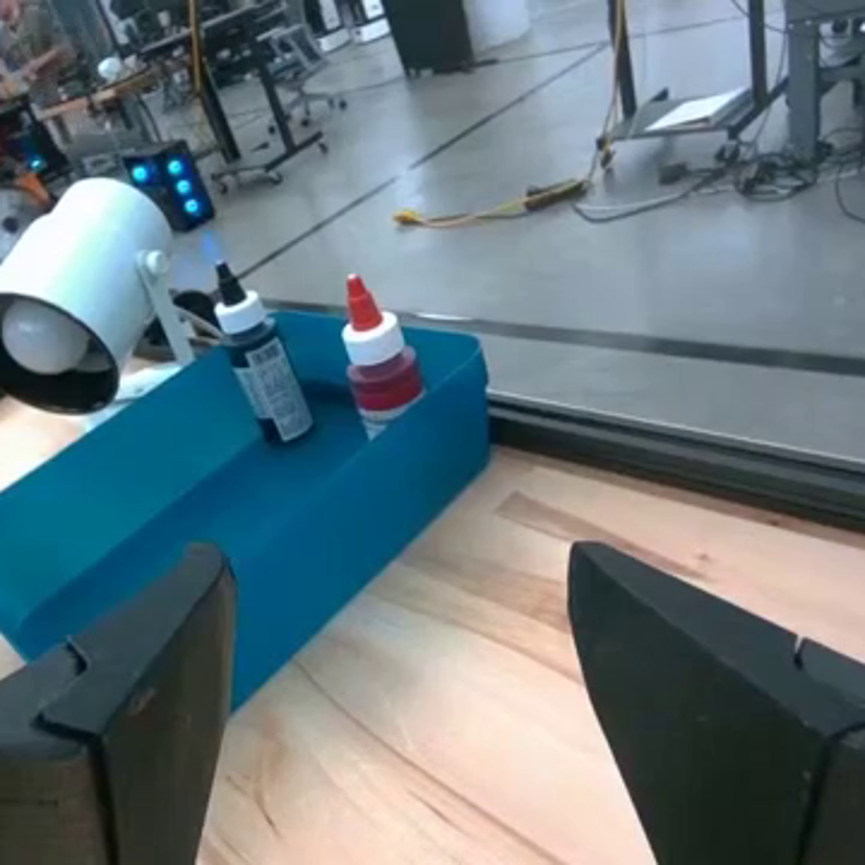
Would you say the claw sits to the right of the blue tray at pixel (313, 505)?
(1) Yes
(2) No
1
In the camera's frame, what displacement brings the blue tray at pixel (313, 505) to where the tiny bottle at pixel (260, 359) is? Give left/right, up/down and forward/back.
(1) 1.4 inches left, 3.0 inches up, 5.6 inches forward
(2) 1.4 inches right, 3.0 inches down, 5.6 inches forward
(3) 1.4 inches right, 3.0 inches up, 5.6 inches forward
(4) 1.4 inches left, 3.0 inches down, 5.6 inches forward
1
